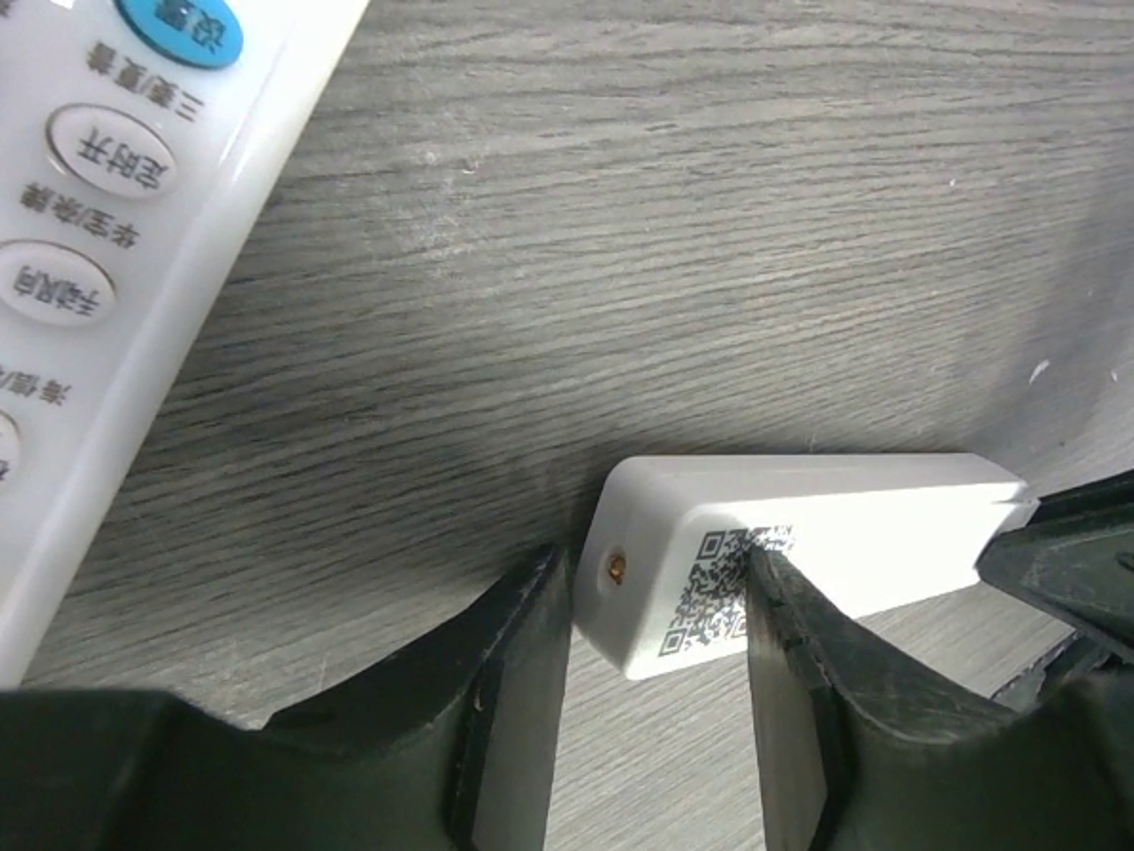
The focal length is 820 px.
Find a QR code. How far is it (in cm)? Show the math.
Location: (708, 619)
Edge pixels: (690, 650), (755, 528)
Size in pixels = sqrt((755 - 690)^2 + (650 - 528)^2) = 138 px
Physical size: about 2.6 cm
Distance from the camera = focal length * physical size / size in pixels = 820 * 2.6 / 138 = 15.4 cm
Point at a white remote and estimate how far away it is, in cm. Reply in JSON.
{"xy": [80, 124], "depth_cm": 6.0}
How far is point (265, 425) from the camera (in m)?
0.104
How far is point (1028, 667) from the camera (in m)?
0.420
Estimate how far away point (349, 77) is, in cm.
9.1
